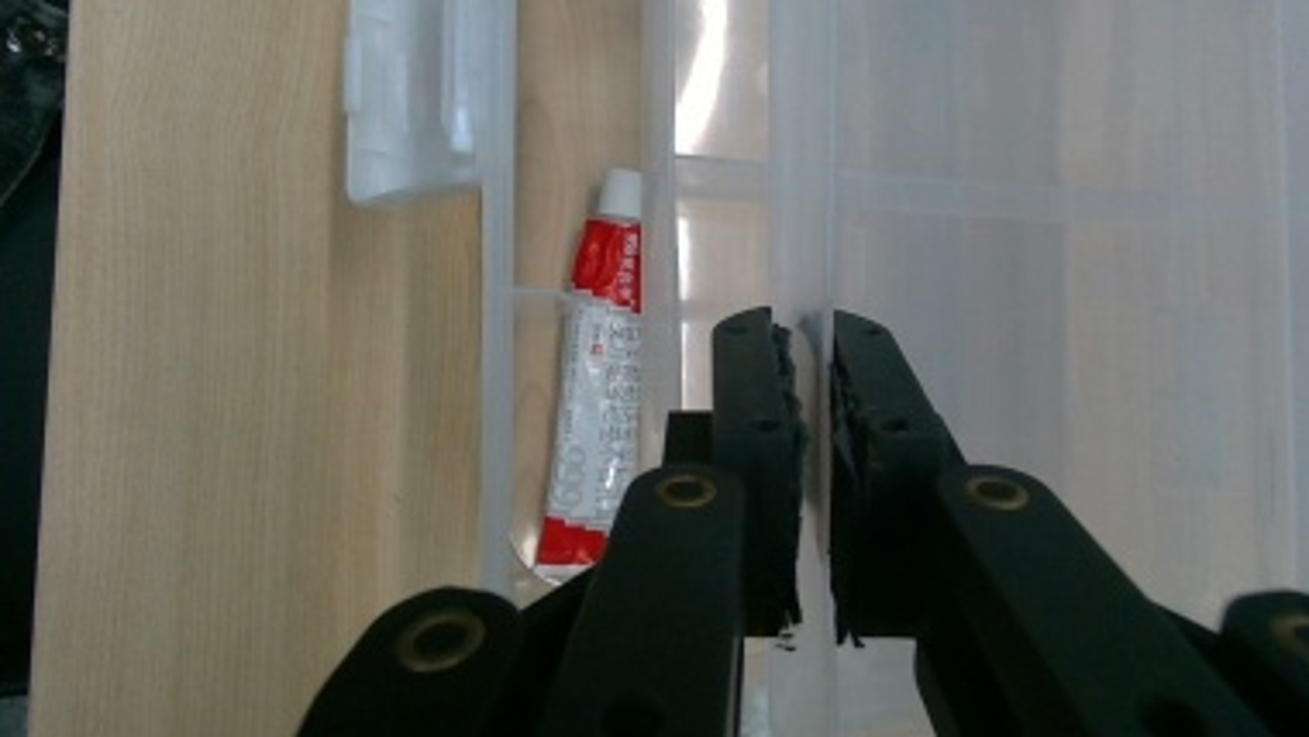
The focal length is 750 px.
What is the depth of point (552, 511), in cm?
24.1
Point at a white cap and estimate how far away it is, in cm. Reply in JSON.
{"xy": [621, 194], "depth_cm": 24.8}
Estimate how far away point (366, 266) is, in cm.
23.7
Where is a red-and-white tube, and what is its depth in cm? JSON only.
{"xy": [594, 449], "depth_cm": 24.1}
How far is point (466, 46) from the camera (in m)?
0.16
